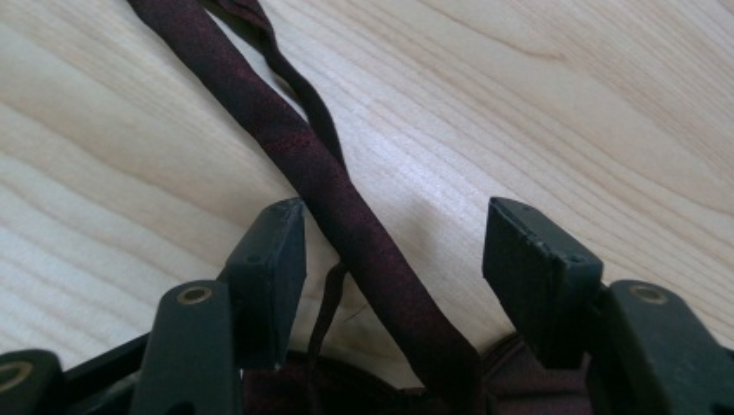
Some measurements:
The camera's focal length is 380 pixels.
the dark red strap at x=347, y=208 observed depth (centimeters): 10.2
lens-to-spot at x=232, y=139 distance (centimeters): 11.5
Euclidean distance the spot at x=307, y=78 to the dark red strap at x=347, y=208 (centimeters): 4.6
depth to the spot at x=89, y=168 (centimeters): 10.9
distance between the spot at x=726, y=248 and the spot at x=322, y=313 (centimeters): 15.4
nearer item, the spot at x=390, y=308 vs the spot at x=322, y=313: spot at x=390, y=308
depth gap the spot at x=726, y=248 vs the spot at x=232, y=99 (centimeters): 2.9
